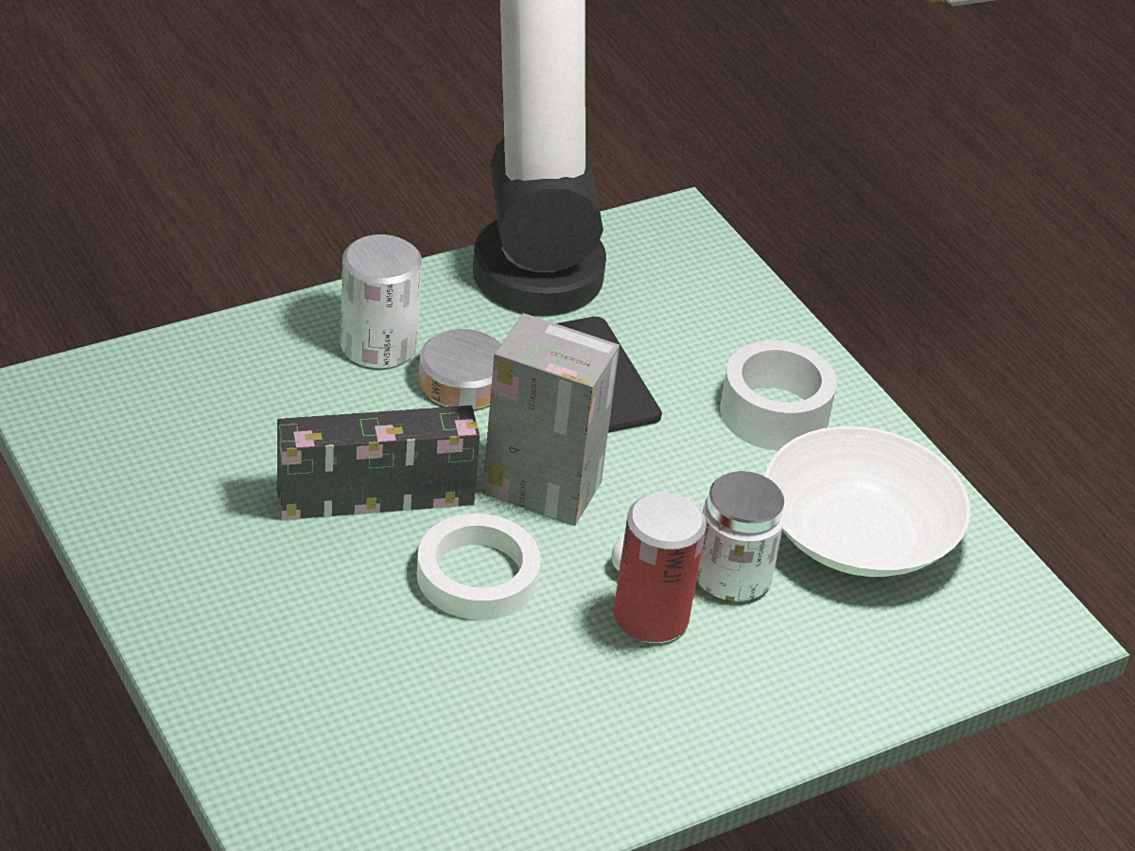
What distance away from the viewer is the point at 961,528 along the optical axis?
2099 millimetres

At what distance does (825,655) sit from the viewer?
2028 mm

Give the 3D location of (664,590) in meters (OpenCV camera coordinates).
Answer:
(0.081, 0.138, 1.974)

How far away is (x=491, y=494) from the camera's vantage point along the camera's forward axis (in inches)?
84.12

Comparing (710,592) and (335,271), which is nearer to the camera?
(710,592)

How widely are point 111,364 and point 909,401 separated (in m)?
1.446

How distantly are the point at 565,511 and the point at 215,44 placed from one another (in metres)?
1.975

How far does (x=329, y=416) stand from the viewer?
2.072 meters

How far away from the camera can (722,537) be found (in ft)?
6.616

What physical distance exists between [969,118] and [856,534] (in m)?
1.905

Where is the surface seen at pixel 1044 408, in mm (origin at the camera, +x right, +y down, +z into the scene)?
(678, -25, 3365)

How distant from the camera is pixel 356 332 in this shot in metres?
2.231

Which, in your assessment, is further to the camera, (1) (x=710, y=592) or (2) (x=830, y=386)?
(2) (x=830, y=386)

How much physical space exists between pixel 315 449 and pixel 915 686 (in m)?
0.552

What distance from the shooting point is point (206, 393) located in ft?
7.249

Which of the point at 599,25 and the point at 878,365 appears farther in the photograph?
the point at 599,25

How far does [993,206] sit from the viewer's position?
3.720 meters

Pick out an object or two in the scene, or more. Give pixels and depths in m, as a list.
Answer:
- can [658, 567]: 1.956 m
- box [376, 461]: 2.068 m
